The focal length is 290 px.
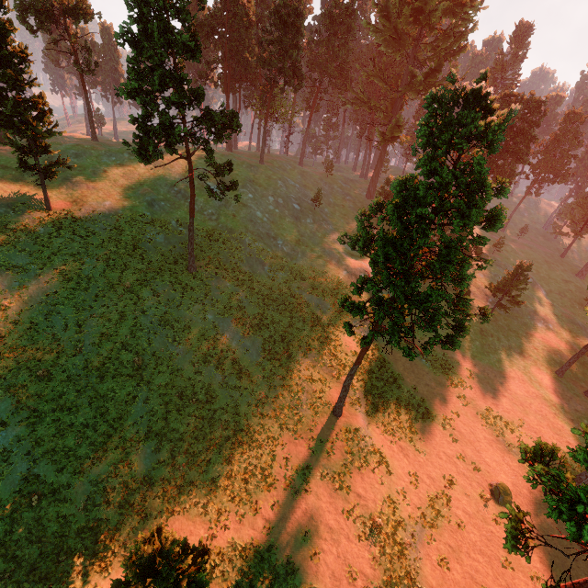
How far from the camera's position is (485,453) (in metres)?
26.0

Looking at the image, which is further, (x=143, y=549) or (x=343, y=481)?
(x=343, y=481)

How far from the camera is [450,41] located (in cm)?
4806

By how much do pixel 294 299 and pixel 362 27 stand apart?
69.8 m

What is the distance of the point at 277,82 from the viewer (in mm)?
43531

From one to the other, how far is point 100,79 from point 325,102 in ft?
196

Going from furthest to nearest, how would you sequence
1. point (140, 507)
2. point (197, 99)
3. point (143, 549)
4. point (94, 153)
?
point (94, 153) → point (197, 99) → point (140, 507) → point (143, 549)

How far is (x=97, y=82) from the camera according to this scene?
6938 cm

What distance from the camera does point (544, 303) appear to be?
1885 inches

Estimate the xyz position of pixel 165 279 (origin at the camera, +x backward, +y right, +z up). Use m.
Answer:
(-29.81, -13.00, 1.44)

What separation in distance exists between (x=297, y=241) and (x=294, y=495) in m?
30.6

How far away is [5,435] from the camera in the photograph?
1836 cm

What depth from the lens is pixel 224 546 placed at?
715 inches

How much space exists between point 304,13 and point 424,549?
202ft

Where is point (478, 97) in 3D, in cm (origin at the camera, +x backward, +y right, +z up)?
(-1177, 737, 785)

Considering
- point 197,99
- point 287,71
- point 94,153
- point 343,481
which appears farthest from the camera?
point 287,71

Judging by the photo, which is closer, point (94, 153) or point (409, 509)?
point (409, 509)

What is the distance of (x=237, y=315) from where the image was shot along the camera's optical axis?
1194 inches

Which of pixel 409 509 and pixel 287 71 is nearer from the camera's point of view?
pixel 409 509

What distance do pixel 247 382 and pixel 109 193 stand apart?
2852 cm

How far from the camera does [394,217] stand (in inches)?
557

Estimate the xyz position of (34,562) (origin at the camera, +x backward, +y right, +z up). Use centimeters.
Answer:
(-1537, -1357, -1405)

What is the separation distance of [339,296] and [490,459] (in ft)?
70.9
